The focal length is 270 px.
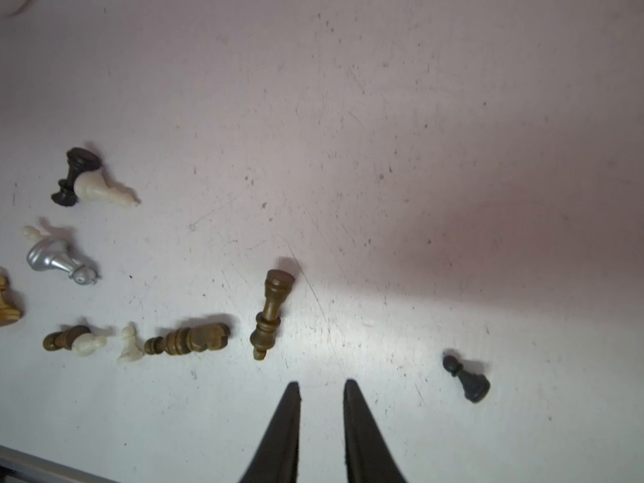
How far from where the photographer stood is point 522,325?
0.499 feet

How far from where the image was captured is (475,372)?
6.29 inches

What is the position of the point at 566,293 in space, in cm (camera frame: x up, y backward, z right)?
(-2.6, -14.6, 13.3)

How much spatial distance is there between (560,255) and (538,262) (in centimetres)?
1.1

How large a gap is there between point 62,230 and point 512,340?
1.063 ft

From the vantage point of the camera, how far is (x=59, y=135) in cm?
20.6

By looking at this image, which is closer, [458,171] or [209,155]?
[458,171]

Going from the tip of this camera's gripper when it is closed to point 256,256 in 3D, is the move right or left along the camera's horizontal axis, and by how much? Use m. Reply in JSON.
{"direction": "left", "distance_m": 0.046}

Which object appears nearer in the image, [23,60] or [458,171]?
[458,171]

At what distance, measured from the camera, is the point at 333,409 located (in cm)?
18.1

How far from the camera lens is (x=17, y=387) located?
0.240 meters

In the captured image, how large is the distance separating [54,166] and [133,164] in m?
0.072

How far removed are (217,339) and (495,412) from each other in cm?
17.7

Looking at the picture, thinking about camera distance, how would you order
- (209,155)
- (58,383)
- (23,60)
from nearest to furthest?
(209,155)
(23,60)
(58,383)

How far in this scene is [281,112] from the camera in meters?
0.169

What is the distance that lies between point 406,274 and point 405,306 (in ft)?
0.061

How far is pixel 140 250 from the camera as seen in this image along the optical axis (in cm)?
20.0

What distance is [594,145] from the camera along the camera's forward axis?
137 millimetres

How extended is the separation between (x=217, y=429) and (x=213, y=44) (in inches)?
9.85

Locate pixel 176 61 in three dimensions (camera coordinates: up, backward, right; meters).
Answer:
(0.112, -0.180, -0.097)

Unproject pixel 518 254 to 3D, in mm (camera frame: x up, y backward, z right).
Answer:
(-6, -149, 109)

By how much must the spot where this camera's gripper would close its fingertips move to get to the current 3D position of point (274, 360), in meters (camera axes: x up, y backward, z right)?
(-0.026, -0.091, -0.034)

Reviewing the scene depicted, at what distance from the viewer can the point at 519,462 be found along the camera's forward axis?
16.0cm

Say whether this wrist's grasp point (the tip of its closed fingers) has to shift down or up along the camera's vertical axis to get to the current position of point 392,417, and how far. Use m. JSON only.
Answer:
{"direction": "down", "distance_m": 0.055}

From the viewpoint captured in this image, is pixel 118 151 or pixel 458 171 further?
pixel 118 151

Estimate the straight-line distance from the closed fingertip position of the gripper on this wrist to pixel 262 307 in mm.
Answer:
99

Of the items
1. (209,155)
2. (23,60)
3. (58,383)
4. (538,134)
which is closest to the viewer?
(538,134)
